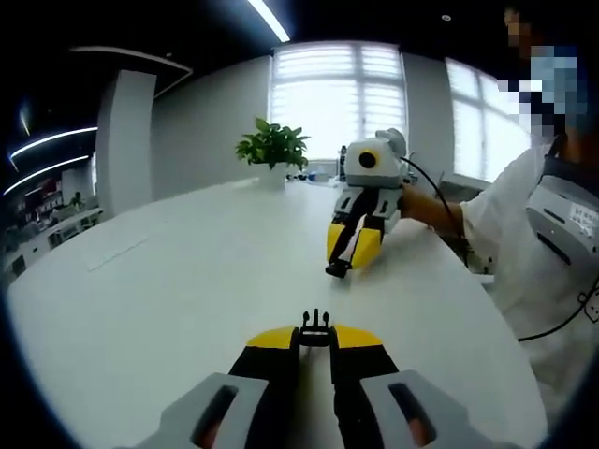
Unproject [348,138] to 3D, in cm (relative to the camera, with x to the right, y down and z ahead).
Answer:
(49.3, -117.0, 216.8)

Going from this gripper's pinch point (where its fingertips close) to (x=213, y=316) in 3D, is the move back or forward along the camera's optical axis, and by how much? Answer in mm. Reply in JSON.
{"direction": "forward", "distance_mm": 23}

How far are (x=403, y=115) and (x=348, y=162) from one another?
242.6 cm

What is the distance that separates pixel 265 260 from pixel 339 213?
4.35 inches

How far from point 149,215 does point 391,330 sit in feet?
2.403

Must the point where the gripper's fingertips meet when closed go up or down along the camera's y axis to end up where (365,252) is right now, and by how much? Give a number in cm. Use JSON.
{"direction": "up", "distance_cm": 3.4}

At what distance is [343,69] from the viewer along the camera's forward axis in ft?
5.998

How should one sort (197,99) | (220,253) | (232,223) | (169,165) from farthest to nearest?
(169,165) → (197,99) → (232,223) → (220,253)

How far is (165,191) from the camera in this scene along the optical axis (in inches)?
106.19

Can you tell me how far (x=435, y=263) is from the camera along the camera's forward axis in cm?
23.1

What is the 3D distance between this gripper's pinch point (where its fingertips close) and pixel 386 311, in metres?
0.079

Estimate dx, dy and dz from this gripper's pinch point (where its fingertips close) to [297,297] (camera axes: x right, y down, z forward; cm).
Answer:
(-0.7, 0.8, 5.4)

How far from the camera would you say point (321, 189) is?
869 mm

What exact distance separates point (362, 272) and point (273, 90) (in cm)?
276.5

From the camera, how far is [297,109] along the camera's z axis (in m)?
2.155

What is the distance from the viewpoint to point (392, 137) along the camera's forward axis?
22.8 cm

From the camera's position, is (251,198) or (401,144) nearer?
(401,144)

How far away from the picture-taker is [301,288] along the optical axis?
0.192 m

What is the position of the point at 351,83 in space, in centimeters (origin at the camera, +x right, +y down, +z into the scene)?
(54.2, -189.1, 189.4)

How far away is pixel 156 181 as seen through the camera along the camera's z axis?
2668 millimetres

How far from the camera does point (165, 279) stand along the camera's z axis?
0.630 ft

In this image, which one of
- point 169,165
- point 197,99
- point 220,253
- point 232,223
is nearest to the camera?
point 220,253

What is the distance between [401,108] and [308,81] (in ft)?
4.029

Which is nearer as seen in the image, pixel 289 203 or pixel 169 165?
pixel 289 203

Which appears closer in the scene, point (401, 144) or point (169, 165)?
point (401, 144)

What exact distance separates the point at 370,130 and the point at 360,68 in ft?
2.939

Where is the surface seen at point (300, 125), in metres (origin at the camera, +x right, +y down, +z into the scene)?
(-0.089, -1.380, 2.226)
